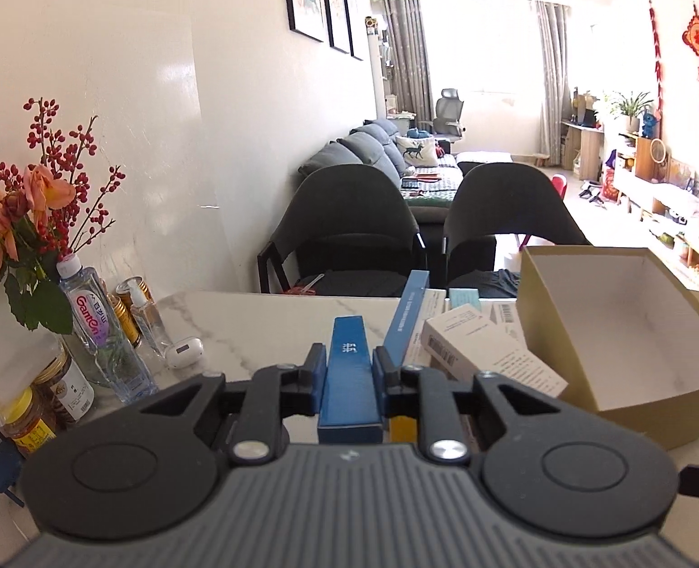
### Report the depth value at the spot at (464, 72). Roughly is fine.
3.6 metres from the camera.

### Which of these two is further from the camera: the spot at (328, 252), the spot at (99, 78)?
The spot at (328, 252) is farther.

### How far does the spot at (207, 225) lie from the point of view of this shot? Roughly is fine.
It's about 0.8 metres away.

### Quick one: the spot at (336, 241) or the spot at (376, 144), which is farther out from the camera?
Farther: the spot at (376, 144)

